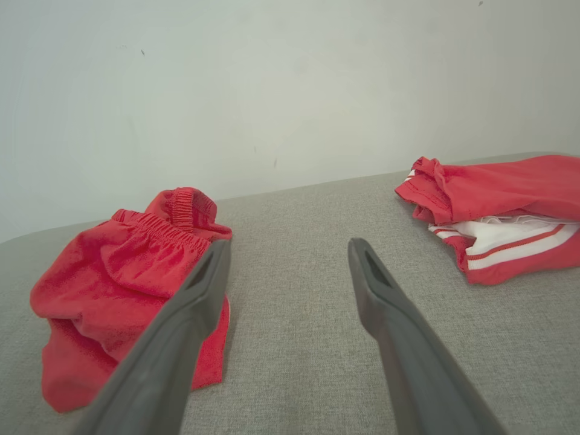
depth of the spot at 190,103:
590 mm
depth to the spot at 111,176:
677 mm
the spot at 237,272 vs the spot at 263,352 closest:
the spot at 263,352
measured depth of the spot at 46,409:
200 mm
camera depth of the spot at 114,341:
186 mm
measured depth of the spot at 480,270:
205 mm
